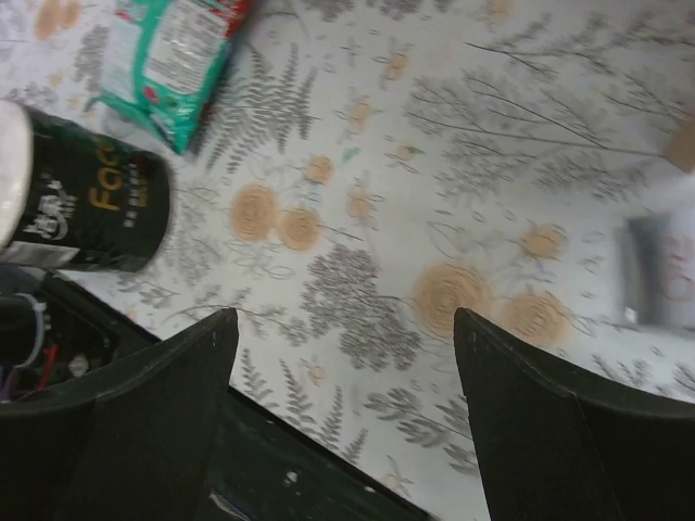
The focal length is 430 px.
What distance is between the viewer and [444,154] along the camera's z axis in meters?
0.236

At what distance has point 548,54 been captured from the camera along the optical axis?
0.217 metres

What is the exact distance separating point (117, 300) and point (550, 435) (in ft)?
1.152

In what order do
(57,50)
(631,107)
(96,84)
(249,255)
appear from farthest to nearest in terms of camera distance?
1. (57,50)
2. (96,84)
3. (249,255)
4. (631,107)

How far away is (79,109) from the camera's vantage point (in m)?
0.399

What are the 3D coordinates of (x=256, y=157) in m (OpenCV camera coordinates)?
(-0.063, -0.074, 0.296)

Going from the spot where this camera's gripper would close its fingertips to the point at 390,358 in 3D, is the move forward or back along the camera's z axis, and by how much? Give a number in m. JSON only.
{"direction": "forward", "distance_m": 0.090}

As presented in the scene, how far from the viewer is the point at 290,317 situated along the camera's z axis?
27.1cm

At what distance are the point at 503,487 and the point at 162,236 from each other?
11.57 inches

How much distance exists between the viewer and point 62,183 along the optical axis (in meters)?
0.254

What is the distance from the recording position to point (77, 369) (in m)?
0.355

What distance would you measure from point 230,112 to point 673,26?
0.263 metres

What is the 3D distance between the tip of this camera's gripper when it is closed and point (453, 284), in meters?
0.097

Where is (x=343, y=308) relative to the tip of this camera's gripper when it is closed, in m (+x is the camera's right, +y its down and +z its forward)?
(-0.001, 0.007, 0.105)

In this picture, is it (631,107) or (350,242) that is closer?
(631,107)

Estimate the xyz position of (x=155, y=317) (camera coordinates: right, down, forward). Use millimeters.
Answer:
(-147, 40, 325)

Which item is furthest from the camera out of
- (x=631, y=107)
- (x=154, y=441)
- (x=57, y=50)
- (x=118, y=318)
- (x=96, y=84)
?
(x=57, y=50)

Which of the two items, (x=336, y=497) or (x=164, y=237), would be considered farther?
(x=164, y=237)

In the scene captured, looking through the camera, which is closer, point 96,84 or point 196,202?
point 196,202

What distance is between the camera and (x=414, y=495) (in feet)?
0.739

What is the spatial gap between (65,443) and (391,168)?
0.217 meters

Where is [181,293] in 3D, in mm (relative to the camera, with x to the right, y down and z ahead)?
(-123, 21, 315)

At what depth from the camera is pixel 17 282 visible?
0.408 meters

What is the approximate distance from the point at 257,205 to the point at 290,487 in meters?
0.182

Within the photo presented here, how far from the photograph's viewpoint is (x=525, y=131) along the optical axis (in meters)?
0.218

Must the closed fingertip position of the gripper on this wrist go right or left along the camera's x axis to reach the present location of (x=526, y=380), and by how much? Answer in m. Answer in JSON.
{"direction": "right", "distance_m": 0.038}

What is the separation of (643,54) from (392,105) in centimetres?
12.5
